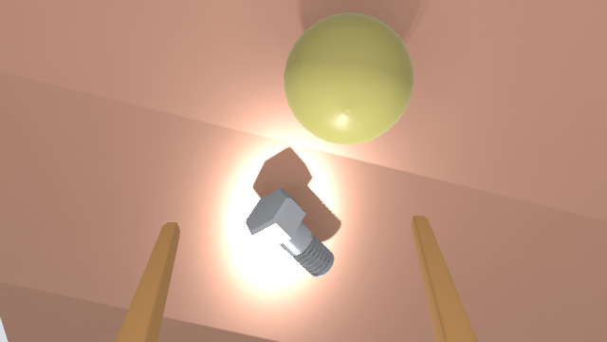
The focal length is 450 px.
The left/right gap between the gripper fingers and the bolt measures 0.5 cm to the left.
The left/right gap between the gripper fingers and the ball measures 2.0 cm to the right.
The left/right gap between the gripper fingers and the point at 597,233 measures 18.5 cm to the right.
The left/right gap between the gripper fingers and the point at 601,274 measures 20.1 cm to the right.
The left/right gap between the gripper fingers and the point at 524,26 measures 10.5 cm to the right.
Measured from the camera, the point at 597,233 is 27.6 cm away.
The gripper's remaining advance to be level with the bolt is 8.8 cm.
